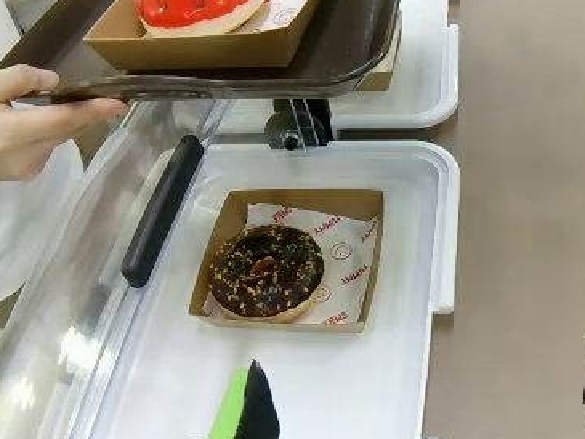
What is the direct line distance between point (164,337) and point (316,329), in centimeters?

13.6 centimeters

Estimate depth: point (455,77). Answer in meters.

0.577 meters

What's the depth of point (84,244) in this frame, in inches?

13.5 inches

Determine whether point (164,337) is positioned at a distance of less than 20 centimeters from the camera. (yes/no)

no

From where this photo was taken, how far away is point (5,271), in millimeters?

662 millimeters

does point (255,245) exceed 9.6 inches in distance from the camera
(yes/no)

yes

